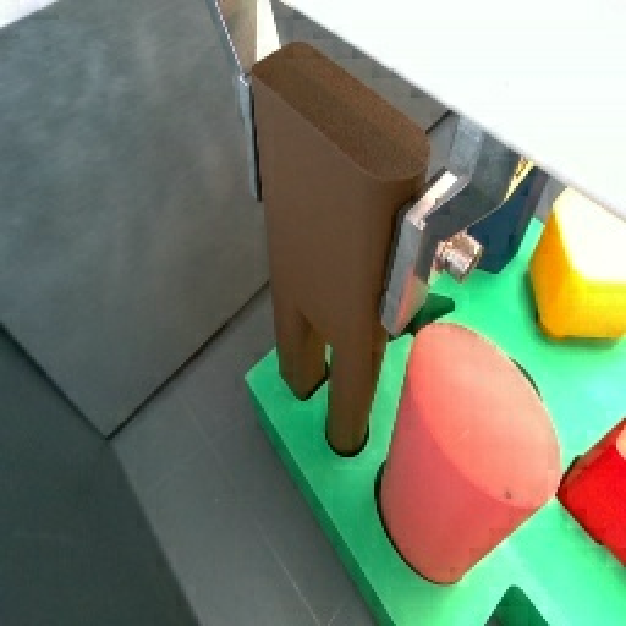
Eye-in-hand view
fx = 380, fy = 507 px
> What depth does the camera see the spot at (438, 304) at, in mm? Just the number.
269
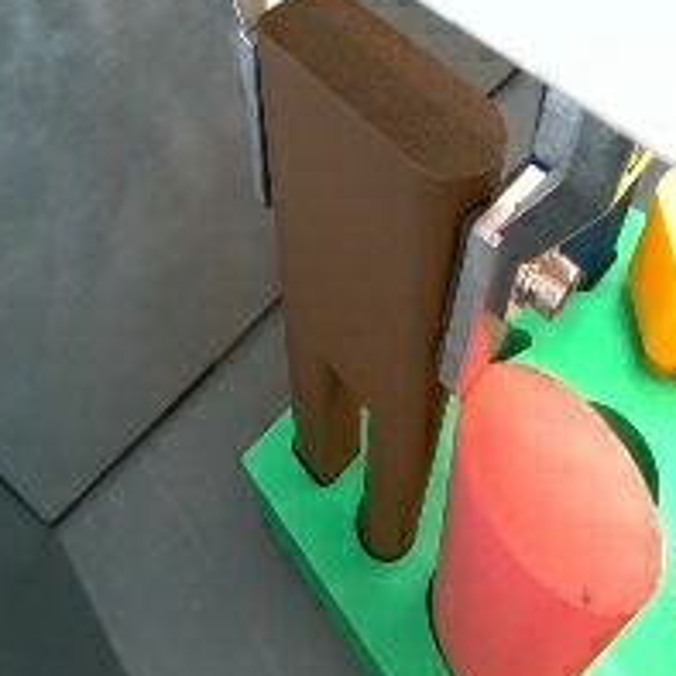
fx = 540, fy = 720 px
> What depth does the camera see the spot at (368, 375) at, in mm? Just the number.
161
